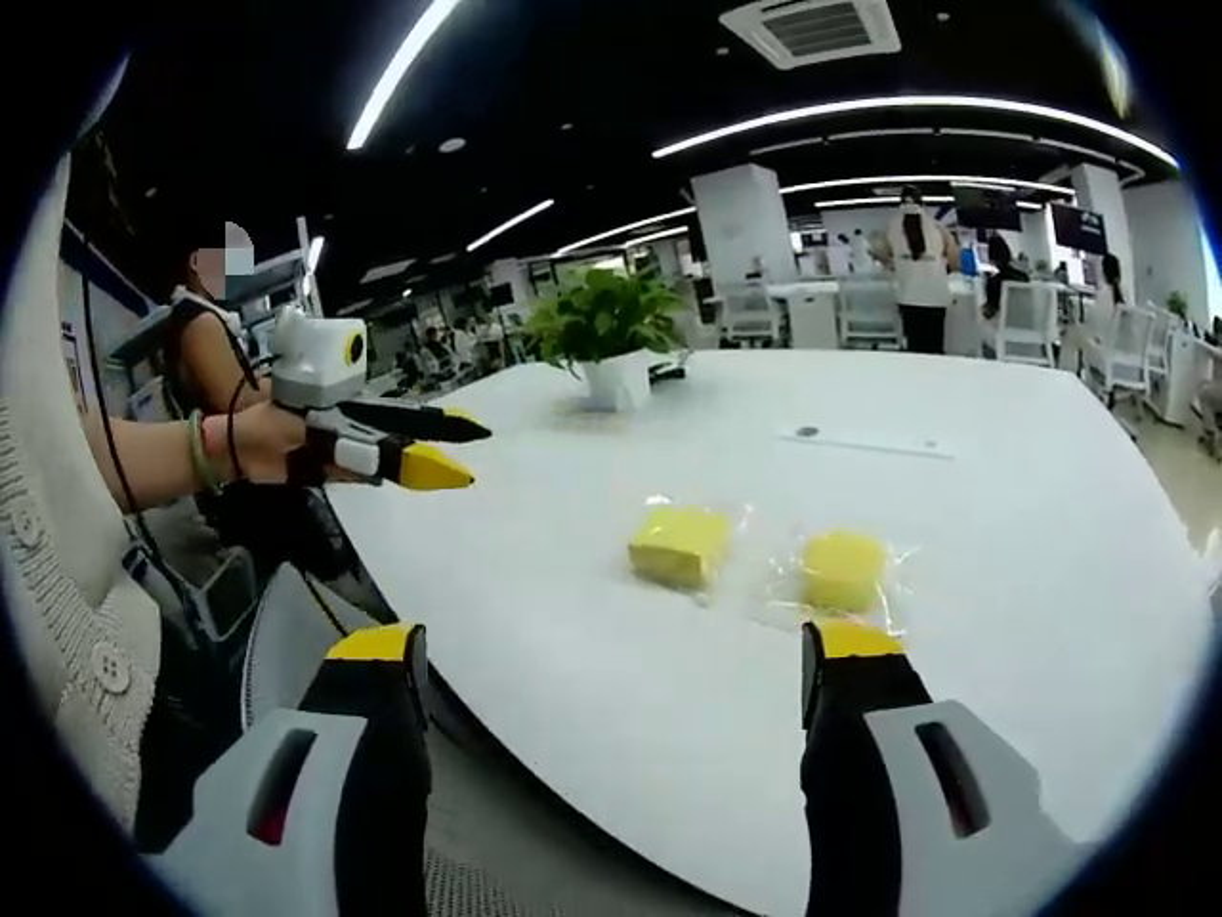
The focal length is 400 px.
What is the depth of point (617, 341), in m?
0.84
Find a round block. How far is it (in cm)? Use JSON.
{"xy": [841, 568], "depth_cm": 29.1}
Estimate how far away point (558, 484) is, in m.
0.66
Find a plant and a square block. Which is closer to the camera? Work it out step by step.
Plant: at (608, 329), depth ≈ 76.0 cm
Square block: at (682, 543), depth ≈ 37.6 cm
Comparison: 37.6 < 76.0
Closer to the camera: square block
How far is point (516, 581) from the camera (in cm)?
44.4
